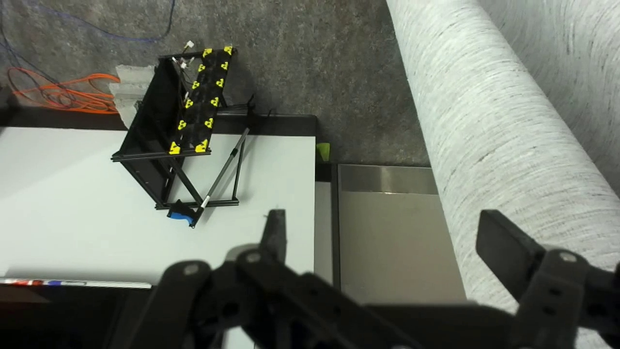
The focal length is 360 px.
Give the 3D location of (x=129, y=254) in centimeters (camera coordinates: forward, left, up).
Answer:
(154.1, 78.7, -34.2)

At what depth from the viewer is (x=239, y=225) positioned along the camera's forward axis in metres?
1.606

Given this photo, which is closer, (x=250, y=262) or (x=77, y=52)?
(x=250, y=262)

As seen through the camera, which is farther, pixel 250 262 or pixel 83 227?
pixel 83 227

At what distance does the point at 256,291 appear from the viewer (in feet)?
0.349

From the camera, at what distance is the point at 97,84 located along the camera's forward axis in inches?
76.46

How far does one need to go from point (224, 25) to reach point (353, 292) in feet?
4.705

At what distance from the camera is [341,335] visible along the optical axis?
7.6cm

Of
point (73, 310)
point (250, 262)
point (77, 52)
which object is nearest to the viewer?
point (250, 262)

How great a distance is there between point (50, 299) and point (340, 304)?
5.834ft

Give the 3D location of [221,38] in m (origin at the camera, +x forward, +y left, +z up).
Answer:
(1.667, 0.420, 0.642)

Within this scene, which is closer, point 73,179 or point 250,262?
point 250,262

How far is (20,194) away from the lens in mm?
1717

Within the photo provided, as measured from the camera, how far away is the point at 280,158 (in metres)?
1.812

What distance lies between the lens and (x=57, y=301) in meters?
1.432

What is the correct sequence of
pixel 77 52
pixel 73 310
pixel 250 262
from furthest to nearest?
pixel 77 52 → pixel 73 310 → pixel 250 262

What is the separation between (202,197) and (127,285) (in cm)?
47.3

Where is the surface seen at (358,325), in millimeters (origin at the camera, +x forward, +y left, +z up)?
(78, -10, -33)

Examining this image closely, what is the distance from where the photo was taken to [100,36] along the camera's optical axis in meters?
1.719

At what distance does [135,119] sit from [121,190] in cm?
43.1

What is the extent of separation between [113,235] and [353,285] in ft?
3.840

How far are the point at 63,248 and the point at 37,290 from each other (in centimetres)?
18.4

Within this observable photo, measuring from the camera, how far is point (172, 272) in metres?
0.106
